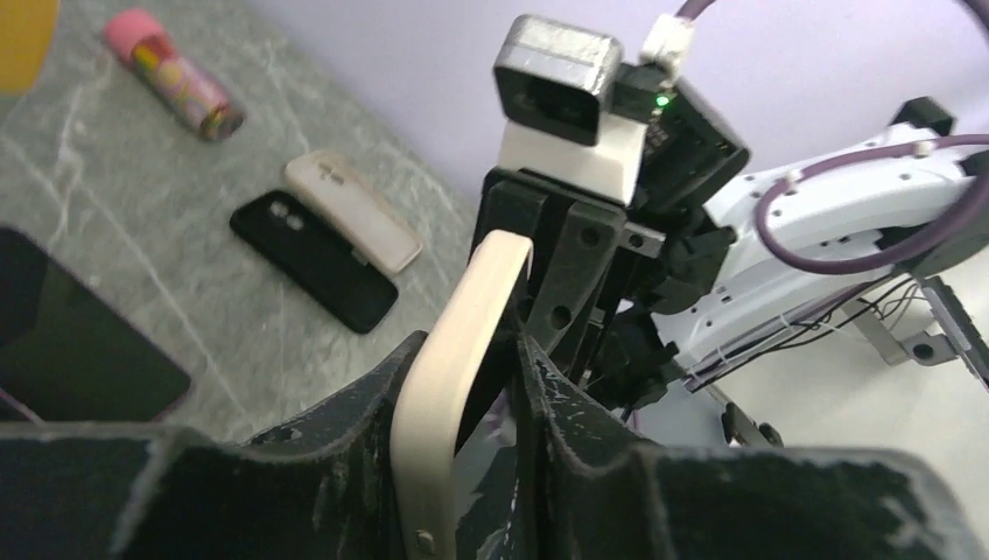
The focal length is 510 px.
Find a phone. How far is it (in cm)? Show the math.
Pixel: (273, 222)
Endpoints: (250, 202), (385, 315)
Apparent span = sqrt((385 - 250)**2 + (315 - 202)**2) = 176 px
Actual span ~ 15.4 cm
Distance = focal length * actual span / apparent span = 510 * 15.4 / 176 = 44.6 cm
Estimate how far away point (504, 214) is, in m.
0.200
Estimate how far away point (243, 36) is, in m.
0.589
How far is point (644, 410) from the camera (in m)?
0.695
